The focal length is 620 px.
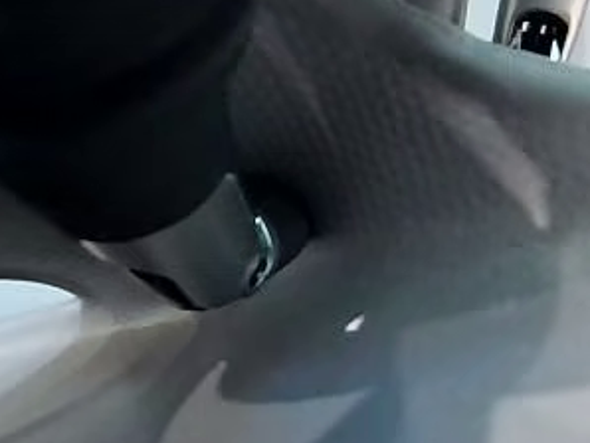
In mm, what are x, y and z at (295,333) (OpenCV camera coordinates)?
(0, 22, 126)

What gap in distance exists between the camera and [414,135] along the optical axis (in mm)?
107

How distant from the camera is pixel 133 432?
11.9cm

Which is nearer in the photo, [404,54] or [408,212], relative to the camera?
[404,54]

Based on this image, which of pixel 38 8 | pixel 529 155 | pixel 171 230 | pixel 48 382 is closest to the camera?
pixel 38 8

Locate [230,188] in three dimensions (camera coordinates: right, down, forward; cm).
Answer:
(-0.9, -0.5, 8.9)

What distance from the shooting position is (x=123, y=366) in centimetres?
13.4

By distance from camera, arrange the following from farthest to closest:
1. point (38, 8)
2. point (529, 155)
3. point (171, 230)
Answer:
point (529, 155) > point (171, 230) > point (38, 8)

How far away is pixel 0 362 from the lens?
15.0cm

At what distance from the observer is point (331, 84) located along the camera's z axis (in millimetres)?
104

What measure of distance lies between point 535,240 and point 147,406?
0.262ft

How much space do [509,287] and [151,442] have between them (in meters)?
0.07

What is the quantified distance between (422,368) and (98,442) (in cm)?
5.9

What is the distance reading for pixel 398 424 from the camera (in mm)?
107

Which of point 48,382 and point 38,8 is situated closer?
point 38,8

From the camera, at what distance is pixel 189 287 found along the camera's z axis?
9.9 centimetres

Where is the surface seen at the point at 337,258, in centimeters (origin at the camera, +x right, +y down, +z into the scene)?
(0.9, 0.7, 12.7)

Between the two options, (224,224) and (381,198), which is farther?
(381,198)

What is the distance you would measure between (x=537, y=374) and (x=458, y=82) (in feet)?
0.17

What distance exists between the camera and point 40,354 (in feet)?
0.49

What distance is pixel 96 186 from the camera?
7.3 cm
